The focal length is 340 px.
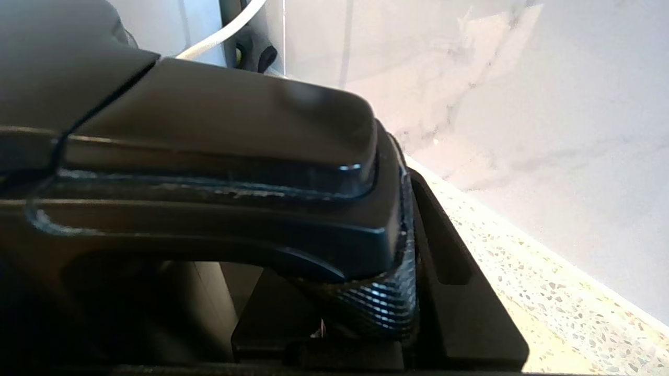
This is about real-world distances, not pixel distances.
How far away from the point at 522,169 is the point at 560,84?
0.194 ft

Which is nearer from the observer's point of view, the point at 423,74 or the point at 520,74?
the point at 520,74

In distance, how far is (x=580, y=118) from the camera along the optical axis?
0.182 metres

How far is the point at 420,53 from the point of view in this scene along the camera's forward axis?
0.241 m

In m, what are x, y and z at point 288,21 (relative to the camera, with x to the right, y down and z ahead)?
(-0.049, -0.174, 0.351)

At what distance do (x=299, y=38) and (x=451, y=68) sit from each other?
0.186 meters

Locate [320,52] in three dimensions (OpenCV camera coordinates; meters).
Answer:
(-0.015, -0.134, 0.334)

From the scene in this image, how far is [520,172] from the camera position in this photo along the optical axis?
22.1 cm

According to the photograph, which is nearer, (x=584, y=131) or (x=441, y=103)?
(x=584, y=131)

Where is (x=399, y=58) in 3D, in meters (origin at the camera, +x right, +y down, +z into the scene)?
(0.050, -0.099, 0.259)

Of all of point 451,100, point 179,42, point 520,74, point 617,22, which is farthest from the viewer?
point 179,42

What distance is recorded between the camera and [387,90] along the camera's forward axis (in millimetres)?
284

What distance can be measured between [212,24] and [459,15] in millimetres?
311

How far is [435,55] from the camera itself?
23.2 cm

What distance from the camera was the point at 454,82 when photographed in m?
0.230

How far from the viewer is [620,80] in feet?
0.543

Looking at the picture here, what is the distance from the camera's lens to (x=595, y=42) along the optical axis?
163mm

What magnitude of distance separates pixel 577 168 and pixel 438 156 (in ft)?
0.315

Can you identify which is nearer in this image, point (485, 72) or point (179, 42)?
point (485, 72)

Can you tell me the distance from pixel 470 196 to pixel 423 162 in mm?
48

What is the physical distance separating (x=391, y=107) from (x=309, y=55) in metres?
0.118

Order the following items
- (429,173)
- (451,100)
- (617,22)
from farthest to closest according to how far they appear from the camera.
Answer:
1. (429,173)
2. (451,100)
3. (617,22)

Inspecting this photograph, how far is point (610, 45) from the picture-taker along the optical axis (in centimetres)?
16.1
